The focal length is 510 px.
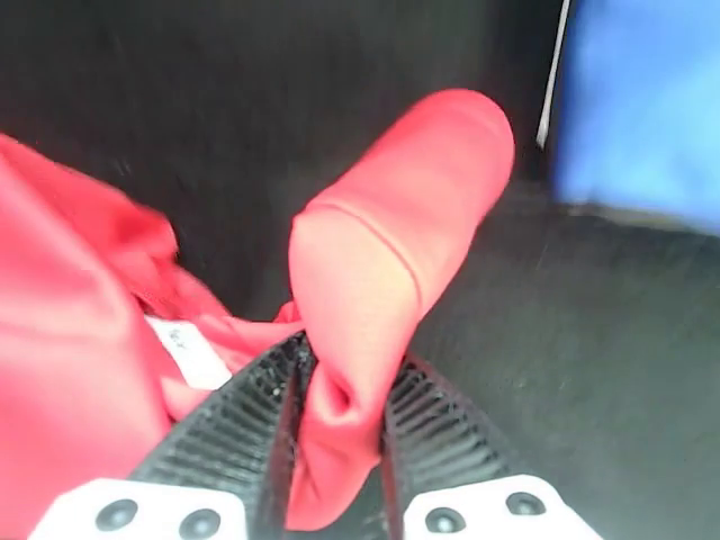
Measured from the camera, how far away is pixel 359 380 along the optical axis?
113 mm

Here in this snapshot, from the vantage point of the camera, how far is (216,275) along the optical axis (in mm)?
238

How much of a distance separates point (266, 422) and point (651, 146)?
16.3 centimetres

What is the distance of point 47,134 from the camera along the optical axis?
235 mm

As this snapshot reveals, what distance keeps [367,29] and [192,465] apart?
204 mm

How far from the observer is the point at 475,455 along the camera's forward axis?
0.090 meters

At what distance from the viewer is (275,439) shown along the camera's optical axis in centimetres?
9.6

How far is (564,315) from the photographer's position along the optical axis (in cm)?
23.8

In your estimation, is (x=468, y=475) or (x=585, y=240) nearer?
(x=468, y=475)

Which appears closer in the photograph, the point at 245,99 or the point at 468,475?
the point at 468,475

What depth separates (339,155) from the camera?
23.4cm

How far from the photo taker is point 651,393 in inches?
9.46

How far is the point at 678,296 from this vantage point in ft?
0.777

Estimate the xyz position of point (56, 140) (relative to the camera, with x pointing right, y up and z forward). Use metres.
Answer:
(-0.147, 0.060, 0.235)

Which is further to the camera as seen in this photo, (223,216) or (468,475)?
(223,216)

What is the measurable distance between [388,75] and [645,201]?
0.397 ft

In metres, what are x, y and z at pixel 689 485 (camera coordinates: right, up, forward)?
(0.151, -0.103, 0.244)

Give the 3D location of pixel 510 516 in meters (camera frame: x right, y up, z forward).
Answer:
(0.020, -0.036, 0.075)

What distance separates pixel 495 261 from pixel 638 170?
7.3 cm

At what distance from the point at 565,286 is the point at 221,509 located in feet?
0.656

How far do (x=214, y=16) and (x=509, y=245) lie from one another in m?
0.170
